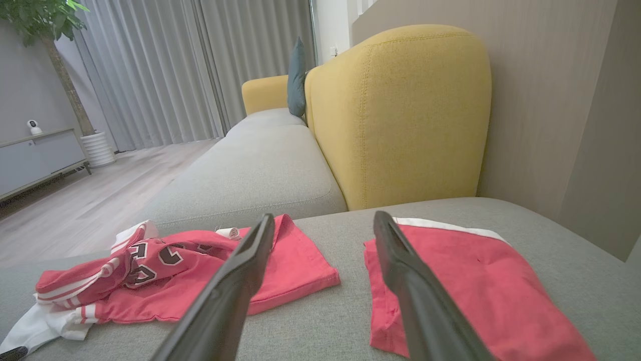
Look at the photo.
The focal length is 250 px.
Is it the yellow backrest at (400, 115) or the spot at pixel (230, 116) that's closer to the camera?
The yellow backrest at (400, 115)

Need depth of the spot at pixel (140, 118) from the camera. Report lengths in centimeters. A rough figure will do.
About 333 cm

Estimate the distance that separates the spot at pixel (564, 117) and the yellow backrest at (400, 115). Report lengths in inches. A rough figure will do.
About 10 in

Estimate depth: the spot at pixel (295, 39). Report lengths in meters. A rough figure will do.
About 3.14 m

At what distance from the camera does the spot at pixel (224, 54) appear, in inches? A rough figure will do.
About 124 in

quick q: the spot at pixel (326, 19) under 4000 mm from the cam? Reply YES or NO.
YES

